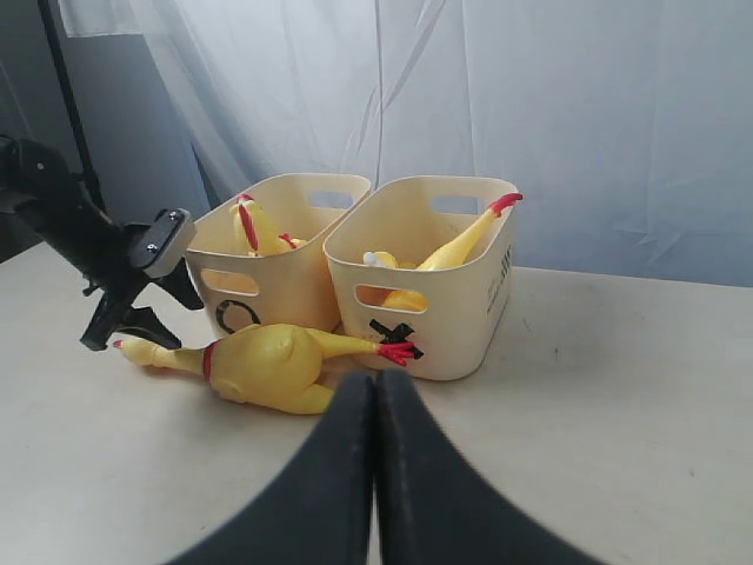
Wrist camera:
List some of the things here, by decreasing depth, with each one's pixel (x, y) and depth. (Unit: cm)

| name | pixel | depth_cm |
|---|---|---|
| beige plastic bin | [408, 219] | 78.6 |
| yellow rubber chicken | [454, 253] | 64.0 |
| beige plastic bin | [294, 286] | 63.2 |
| yellow rubber chicken | [255, 233] | 62.6 |
| yellow rubber chicken | [278, 366] | 56.6 |

